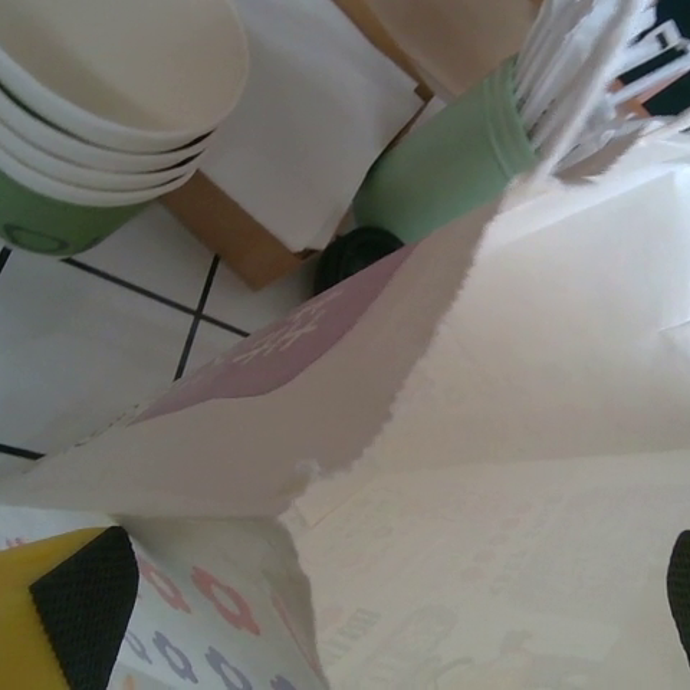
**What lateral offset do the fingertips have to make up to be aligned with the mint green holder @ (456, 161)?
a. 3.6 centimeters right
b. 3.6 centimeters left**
a

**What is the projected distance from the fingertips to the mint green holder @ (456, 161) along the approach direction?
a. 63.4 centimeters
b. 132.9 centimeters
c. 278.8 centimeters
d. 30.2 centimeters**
d

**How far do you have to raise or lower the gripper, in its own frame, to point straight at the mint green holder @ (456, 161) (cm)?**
1.9 centimeters up

